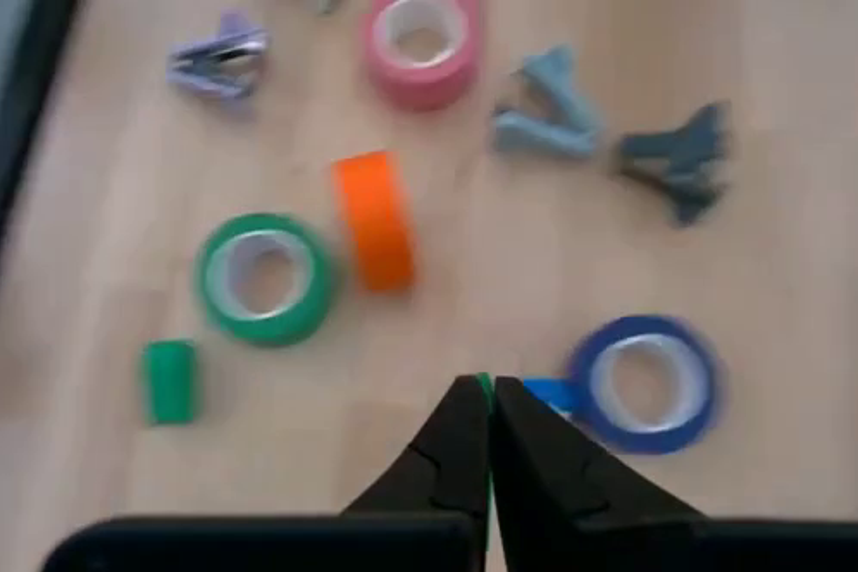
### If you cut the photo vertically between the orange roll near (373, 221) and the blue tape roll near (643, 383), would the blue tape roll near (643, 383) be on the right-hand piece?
Yes.

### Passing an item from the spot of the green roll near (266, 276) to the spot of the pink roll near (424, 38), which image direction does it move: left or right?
Right.

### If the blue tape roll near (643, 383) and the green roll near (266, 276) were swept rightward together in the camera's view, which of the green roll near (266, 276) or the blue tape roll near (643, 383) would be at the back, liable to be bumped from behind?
The green roll.

